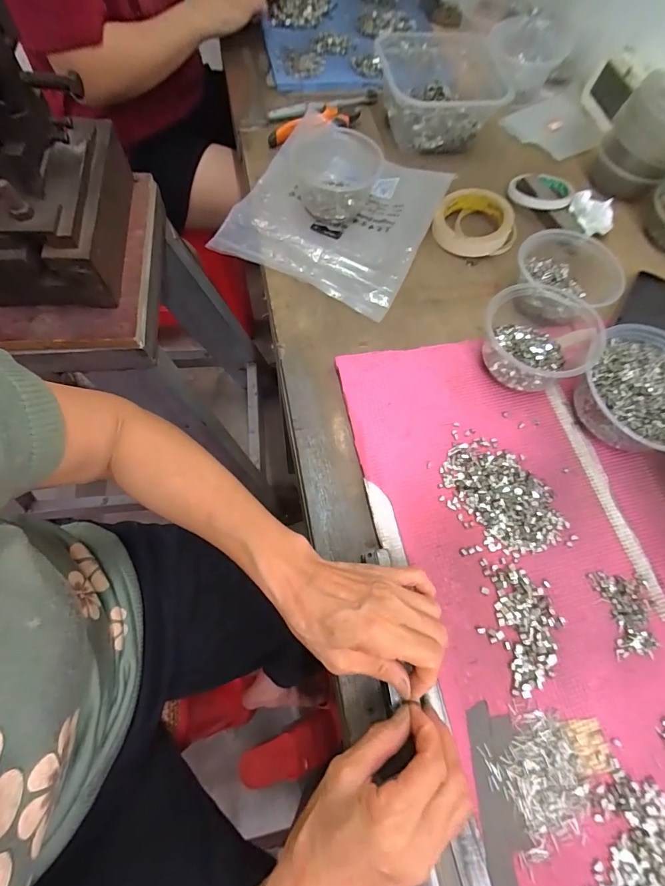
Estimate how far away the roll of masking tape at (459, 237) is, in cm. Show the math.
Edge pixels: (431, 225), (515, 225)
Actual span: about 11.1 cm
Span in the image = 515 - 431 = 84 px
Focal length: about 400 px
Distance from the camera = focal length * actual span / span in the image = 400 * 11.1 / 84 = 52.9 cm
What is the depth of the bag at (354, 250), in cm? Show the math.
Edge pixels: (238, 202), (406, 276)
Actual span: about 23.6 cm
Span in the image = sqrt((406 - 238)^2 + (276 - 202)^2) = 184 px
Distance from the camera = focal length * actual span / span in the image = 400 * 23.6 / 184 = 51.3 cm
